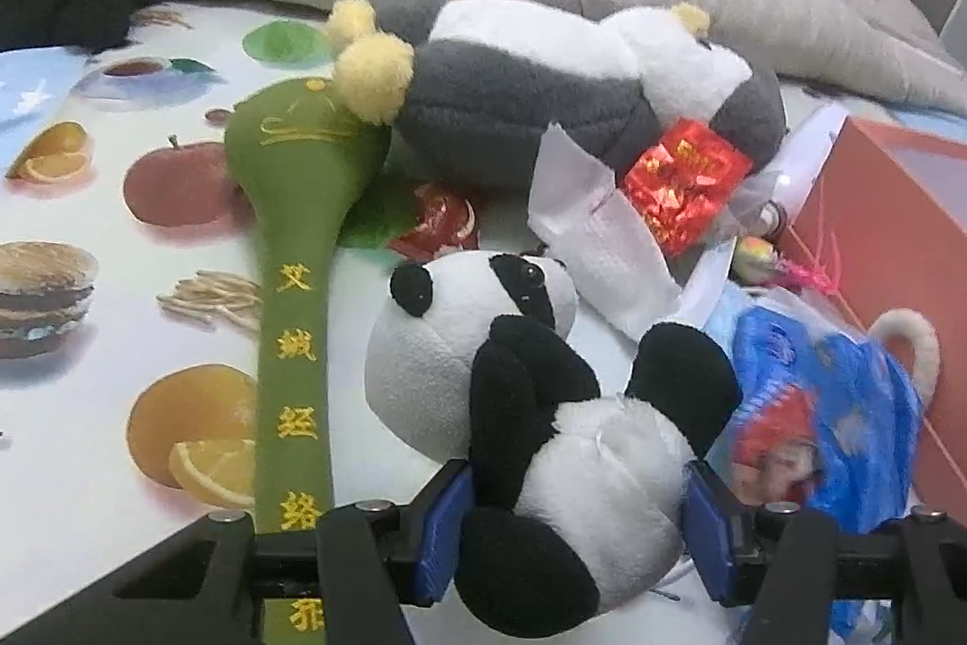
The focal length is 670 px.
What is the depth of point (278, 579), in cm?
8.8
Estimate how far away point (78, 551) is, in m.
0.19
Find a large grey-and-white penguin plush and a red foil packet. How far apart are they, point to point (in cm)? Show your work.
Large grey-and-white penguin plush: at (580, 88), depth ≈ 35.8 cm
Red foil packet: at (684, 178), depth ≈ 38.5 cm
Difference in the image plane ≈ 7.6 cm
Depth difference = 38.5 − 35.8 = 2.7 cm
Total distance = √(difference in the image plane² + depth difference²) = √(7.6² + 2.7²) = 8.1 cm
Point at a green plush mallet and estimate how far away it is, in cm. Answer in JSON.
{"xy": [295, 258], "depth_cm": 28.4}
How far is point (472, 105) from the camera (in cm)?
32.6
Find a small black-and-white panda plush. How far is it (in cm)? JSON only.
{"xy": [544, 420], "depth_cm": 15.2}
